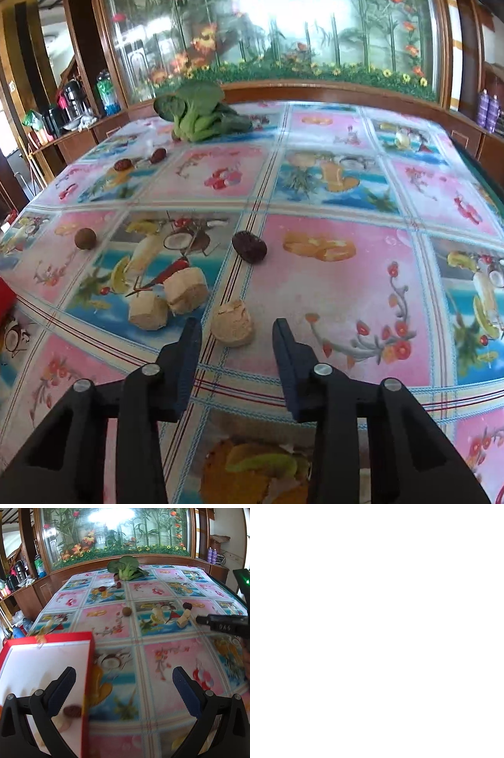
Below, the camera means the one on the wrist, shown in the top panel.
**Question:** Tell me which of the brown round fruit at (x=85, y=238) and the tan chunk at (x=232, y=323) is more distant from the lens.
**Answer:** The brown round fruit.

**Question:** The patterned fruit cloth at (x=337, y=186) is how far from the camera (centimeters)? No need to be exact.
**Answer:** 21 cm.

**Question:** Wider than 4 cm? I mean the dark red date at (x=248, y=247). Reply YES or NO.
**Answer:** NO.

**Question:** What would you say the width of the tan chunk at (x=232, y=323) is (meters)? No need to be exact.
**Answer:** 0.02 m.

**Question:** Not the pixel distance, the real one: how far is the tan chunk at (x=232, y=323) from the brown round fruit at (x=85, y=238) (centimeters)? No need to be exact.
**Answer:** 17 cm.

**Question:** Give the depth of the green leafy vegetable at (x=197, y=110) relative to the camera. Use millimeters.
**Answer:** 303 mm.

